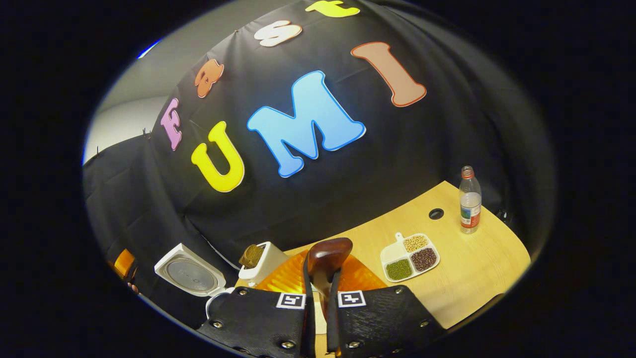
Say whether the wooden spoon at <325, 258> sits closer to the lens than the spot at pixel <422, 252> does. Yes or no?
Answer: Yes
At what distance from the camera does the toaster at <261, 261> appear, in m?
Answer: 0.464 m
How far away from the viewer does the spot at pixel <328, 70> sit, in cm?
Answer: 38.5 cm
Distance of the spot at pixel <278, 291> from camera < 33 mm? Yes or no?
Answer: No
